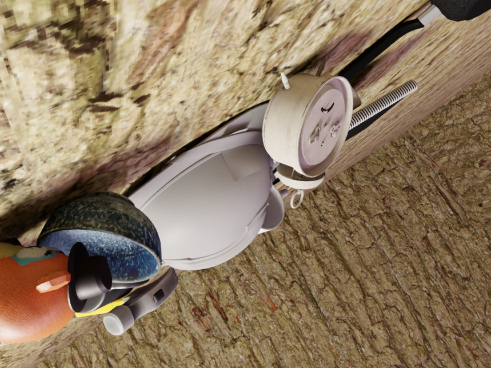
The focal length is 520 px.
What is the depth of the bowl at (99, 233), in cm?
48.9
